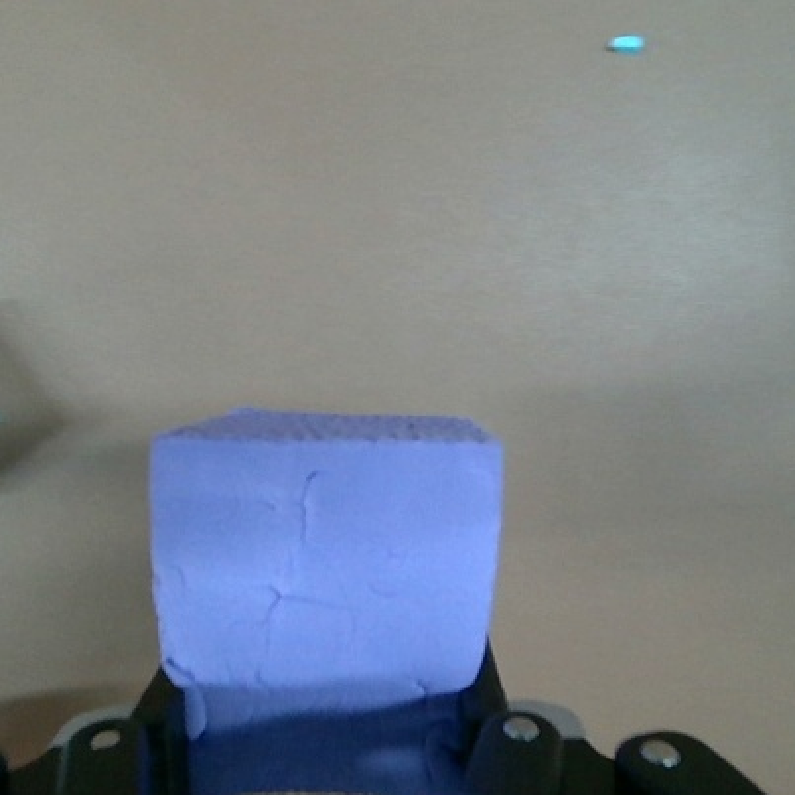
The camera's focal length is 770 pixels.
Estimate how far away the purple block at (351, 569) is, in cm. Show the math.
True size ≈ 5.5 cm
Edge pixels: (155, 576), (496, 565)
Size in the image = √((496 - 155)² + (576 - 565)²) = 341 px
Depth = focal length · true size / size in the image = 770 · 5.5 / 341 = 12.4 cm
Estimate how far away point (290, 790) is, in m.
0.129
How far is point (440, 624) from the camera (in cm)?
12.5
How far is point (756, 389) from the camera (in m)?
0.329
